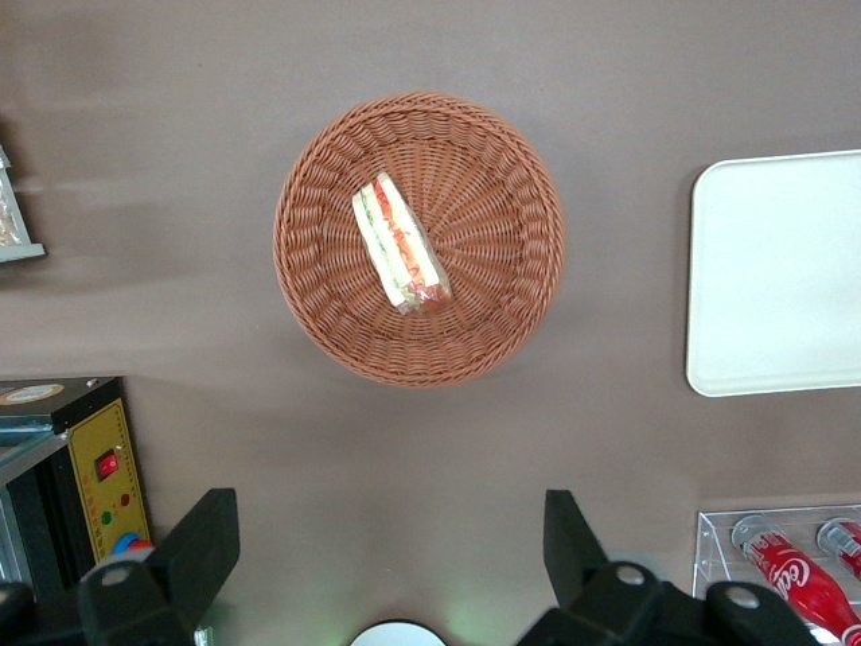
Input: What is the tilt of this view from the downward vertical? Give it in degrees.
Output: 13
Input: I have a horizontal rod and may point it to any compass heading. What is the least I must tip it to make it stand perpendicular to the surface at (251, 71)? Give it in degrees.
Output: 90
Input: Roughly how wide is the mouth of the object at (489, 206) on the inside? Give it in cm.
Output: 27
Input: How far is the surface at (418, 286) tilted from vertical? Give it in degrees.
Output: 66
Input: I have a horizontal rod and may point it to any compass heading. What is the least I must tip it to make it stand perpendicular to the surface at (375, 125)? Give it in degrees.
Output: 28
